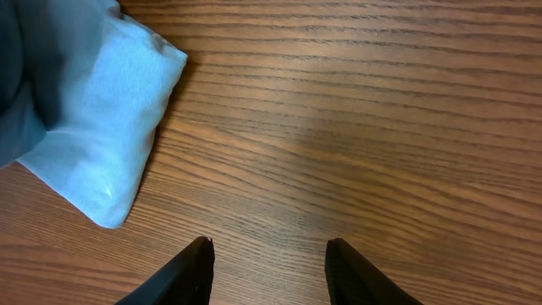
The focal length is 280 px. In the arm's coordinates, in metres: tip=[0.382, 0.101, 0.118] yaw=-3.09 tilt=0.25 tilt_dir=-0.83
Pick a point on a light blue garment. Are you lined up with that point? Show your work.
Light blue garment: at (95, 73)
Going straight down, the gripper lands at: (294, 158)
Error right in the image ≈ -0.133 m
Error up in the image ≈ 0.064 m
Image right, in the arm's axes = (cos(yaw), sin(yaw)) = (cos(-3.09), sin(-3.09)) = (-0.999, -0.052)
Image up, in the arm's axes = (-sin(yaw), cos(yaw)) = (0.052, -0.999)
Move = error right × image right + error up × image up = -0.133 × (-0.999, -0.052) + 0.064 × (0.052, -0.999) = (0.136, -0.057) m
New position = tip + move = (0.382, 0.101) + (0.136, -0.057) = (0.518, 0.044) m
Distance to move = √(0.136² + (-0.057)²) = 0.147 m
Lined up (within 0.02 m)? 0.147 ≥ 0.02, so no
